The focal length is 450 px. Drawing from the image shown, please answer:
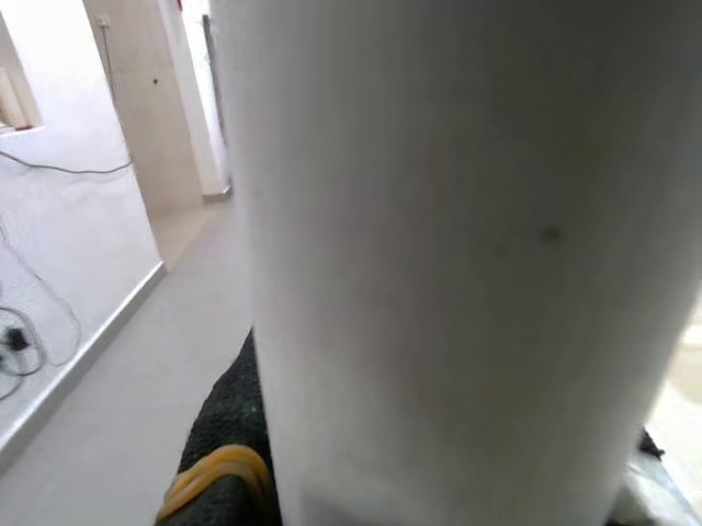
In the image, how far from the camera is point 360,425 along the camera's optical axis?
0.061m

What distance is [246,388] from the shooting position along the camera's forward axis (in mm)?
72

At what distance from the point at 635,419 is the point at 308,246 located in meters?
0.052

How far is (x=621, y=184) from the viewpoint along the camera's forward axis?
0.047 metres

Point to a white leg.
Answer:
(438, 252)

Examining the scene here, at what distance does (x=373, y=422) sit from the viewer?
0.197ft

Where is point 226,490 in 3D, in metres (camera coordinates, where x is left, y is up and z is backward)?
(0.017, -0.031, -0.060)

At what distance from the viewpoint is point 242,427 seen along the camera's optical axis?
68 millimetres

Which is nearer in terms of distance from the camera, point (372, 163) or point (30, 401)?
point (372, 163)

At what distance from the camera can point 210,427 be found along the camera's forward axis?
0.219 ft

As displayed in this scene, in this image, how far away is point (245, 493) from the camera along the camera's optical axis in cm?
6.2

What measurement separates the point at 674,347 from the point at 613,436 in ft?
0.048

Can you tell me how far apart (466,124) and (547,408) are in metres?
0.037

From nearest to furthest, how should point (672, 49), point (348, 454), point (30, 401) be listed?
point (672, 49)
point (348, 454)
point (30, 401)

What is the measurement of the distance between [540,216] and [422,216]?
0.012m

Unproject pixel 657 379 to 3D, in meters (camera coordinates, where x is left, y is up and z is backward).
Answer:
(-0.043, -0.017, -0.062)

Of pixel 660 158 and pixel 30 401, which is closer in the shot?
pixel 660 158

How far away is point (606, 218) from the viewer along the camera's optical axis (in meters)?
0.048
